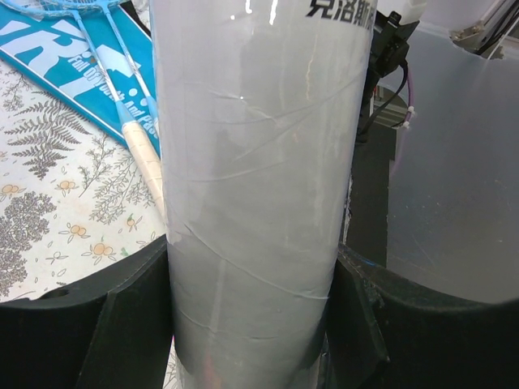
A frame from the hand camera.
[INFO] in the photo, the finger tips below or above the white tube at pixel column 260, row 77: Below
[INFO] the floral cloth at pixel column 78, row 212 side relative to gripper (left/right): Left
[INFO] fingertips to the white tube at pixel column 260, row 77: 9.1 centimetres
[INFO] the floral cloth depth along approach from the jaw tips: 13.2 centimetres
